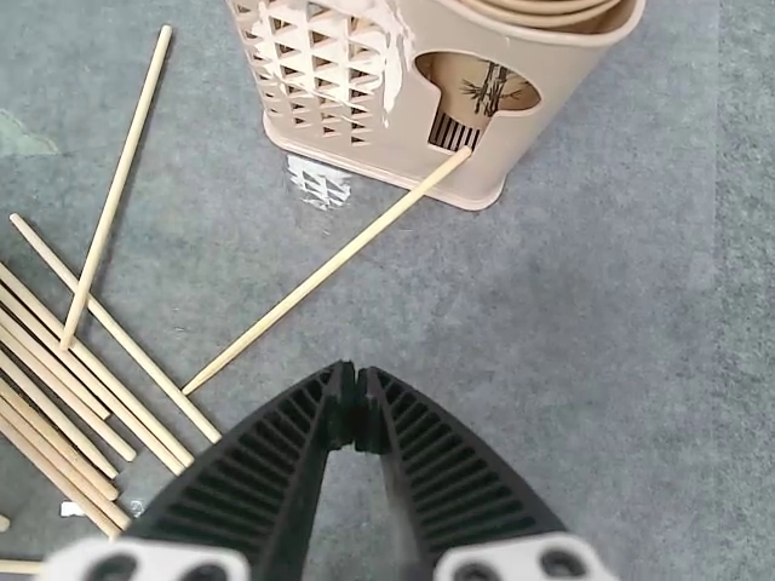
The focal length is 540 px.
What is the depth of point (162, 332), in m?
0.293
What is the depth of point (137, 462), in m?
0.279
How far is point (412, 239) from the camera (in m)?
0.314
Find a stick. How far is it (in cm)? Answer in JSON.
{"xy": [147, 96], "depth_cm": 31.2}
